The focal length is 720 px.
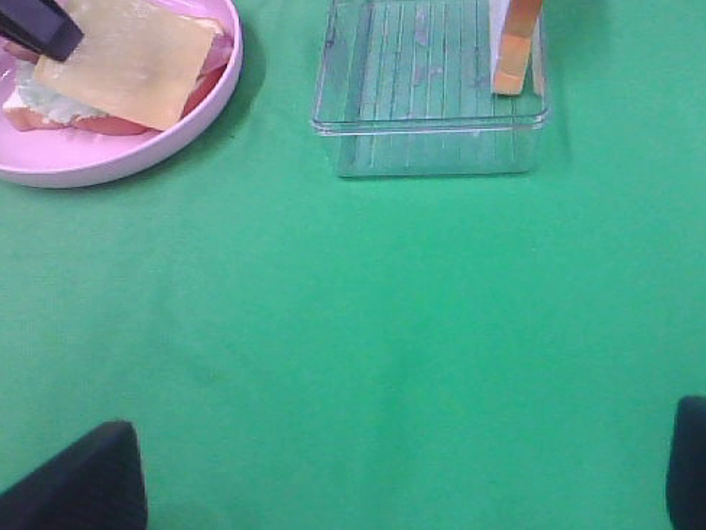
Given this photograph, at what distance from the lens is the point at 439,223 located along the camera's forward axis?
0.405 metres

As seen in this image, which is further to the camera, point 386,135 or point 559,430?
point 386,135

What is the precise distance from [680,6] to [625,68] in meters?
0.072

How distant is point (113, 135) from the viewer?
1.558 feet

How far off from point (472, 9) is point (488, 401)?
0.973 ft

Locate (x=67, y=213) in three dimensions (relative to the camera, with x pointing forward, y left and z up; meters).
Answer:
(0.449, 0.172, 0.031)

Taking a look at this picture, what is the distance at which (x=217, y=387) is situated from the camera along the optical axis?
1.200 ft

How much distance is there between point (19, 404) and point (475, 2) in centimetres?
38.4

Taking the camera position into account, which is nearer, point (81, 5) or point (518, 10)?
point (518, 10)

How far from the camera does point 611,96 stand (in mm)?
442

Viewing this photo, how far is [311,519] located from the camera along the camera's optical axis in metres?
0.321

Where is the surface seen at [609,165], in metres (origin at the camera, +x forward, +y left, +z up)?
(0.411, -0.148, 0.057)

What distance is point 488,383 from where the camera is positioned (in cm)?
34.5

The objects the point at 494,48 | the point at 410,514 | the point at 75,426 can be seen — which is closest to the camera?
the point at 410,514

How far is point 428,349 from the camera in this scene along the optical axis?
360 millimetres

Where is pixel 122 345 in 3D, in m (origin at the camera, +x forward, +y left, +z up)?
(0.389, 0.121, -0.042)

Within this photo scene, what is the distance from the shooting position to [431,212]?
41.0 cm

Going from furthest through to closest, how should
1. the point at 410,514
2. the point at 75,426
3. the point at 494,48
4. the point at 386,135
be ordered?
the point at 494,48 → the point at 386,135 → the point at 75,426 → the point at 410,514

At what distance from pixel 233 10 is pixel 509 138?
220 mm

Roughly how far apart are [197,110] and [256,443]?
8.35 inches

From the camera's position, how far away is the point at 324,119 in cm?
41.5

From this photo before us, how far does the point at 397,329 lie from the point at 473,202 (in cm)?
9.2
